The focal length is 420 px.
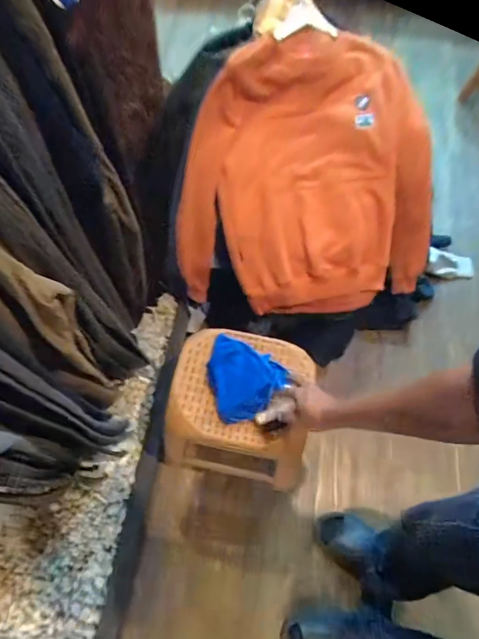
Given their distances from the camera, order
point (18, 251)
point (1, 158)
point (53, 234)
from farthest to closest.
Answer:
point (53, 234) > point (18, 251) > point (1, 158)

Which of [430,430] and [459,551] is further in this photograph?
[459,551]

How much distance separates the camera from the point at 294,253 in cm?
115.1

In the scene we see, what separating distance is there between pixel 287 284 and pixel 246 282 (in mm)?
198

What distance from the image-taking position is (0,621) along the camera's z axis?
102.8 centimetres

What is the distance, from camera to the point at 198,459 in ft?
3.77

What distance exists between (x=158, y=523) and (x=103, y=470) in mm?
215

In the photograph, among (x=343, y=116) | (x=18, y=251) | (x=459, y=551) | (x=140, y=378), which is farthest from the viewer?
(x=140, y=378)

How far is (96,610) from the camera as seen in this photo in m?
1.05

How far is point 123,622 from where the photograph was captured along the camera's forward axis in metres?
1.04

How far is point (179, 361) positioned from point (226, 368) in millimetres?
112

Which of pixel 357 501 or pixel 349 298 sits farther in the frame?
pixel 357 501

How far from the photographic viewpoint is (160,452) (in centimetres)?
127.1

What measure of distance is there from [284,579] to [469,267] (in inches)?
49.94

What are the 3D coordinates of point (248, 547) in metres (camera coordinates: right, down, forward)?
(0.025, 0.653, 1.195)

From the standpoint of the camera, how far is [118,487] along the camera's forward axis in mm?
1163

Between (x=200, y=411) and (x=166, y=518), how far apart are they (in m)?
0.49

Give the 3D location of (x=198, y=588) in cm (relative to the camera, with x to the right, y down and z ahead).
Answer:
(-11.0, 72.4, 112.2)

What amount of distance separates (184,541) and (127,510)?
181 millimetres

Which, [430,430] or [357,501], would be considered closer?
[430,430]

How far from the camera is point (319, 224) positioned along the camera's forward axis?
104.4 centimetres

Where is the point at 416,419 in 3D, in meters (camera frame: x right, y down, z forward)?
(0.238, 0.135, 0.560)

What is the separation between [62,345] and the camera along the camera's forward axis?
711 millimetres
